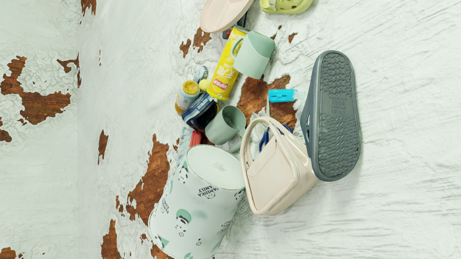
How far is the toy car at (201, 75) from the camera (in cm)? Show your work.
Opposite edges: (198, 66), (198, 83)
Real size across the line of sight ≈ 5.9 cm
Size in pixels = 83 − 66 = 17 px
Focal length ≈ 330 px
Distance = focal length × real size / size in pixels = 330 × 5.9 / 17 = 114.5 cm
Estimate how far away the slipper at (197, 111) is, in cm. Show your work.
Opposite edges: (213, 97), (190, 126)
Real size across the line of sight ≈ 11.6 cm
Size in pixels = √((213 − 190)² + (126 − 97)²) = 37 px
Distance = focal length × real size / size in pixels = 330 × 11.6 / 37 = 103.5 cm
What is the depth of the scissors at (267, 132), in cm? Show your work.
Opposite edges: (295, 89), (253, 158)
Real size across the line of sight ≈ 21.2 cm
Size in pixels = √((295 − 253)² + (158 − 89)²) = 81 px
Distance = focal length × real size / size in pixels = 330 × 21.2 / 81 = 86.4 cm
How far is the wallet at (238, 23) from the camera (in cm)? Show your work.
Opposite edges: (222, 37), (246, 16)
Real size across the line of sight ≈ 10.0 cm
Size in pixels = √((246 − 222)² + (37 − 16)²) = 32 px
Distance = focal length × real size / size in pixels = 330 × 10.0 / 32 = 103.1 cm
